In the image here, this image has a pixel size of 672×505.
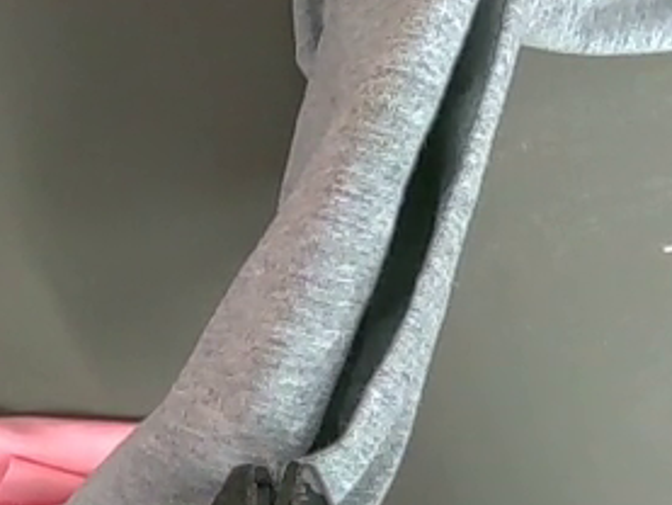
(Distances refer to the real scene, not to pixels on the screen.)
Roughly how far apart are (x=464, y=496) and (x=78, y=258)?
0.163 meters

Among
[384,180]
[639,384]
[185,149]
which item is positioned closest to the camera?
[384,180]

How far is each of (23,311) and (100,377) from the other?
0.117 feet

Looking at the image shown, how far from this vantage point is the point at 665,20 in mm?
284

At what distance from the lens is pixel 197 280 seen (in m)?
0.321

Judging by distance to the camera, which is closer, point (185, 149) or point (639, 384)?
point (185, 149)

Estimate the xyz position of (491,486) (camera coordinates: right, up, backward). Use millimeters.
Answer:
(57, -86, -345)

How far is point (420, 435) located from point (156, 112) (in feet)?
0.473

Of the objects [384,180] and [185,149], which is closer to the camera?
[384,180]

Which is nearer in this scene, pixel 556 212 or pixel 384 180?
pixel 384 180

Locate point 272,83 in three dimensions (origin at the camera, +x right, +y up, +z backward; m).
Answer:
(-0.020, 0.051, -0.299)

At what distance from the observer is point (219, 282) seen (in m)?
0.321

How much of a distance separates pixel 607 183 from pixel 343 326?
178 mm

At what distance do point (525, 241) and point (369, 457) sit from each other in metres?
0.176

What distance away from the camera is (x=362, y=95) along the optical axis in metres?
0.165

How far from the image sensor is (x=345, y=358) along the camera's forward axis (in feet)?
0.510

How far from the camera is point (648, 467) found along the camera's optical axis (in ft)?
1.117

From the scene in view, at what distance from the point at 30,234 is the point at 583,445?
0.207 meters

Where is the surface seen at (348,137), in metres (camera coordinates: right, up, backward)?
(0.002, 0.019, -0.162)

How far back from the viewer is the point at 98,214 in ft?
1.029

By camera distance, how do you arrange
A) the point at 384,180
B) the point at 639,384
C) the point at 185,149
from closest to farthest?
the point at 384,180 → the point at 185,149 → the point at 639,384

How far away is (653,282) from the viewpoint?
317 mm

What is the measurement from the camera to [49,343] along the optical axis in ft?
1.081
